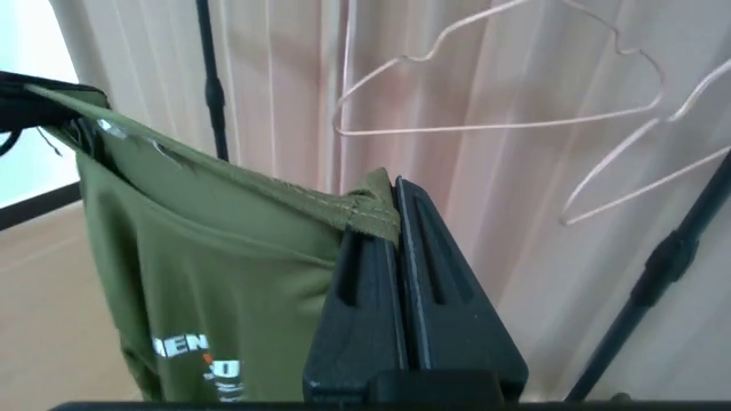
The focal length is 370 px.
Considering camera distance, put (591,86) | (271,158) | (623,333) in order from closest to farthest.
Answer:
(623,333) → (591,86) → (271,158)

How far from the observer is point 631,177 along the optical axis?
0.630m

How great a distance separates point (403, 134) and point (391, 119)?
4.0 centimetres

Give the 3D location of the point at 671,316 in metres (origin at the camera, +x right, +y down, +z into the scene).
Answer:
(0.612, 0.219, 0.733)

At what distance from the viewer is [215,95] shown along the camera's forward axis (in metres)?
0.627

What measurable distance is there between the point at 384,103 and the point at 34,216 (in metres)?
1.644

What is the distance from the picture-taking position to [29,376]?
3.347ft

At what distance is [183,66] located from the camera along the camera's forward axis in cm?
95.4

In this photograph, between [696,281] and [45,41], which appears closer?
[696,281]

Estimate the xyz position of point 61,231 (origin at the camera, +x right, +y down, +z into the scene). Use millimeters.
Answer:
(-1229, 98, 1491)

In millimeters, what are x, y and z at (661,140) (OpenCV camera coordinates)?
(475, -105, 586)

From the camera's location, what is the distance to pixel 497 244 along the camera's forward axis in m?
0.806

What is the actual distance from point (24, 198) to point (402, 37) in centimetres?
170.6

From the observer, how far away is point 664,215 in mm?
644

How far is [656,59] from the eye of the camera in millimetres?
539

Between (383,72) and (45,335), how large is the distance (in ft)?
4.160

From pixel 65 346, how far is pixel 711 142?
1.599 m

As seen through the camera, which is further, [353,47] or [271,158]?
[271,158]

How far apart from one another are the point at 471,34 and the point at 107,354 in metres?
1.260

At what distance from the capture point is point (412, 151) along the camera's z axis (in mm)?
767

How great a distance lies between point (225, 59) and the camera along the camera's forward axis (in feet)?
2.873

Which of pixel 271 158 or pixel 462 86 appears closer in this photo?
pixel 462 86

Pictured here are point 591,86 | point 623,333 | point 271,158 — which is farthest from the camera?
point 271,158
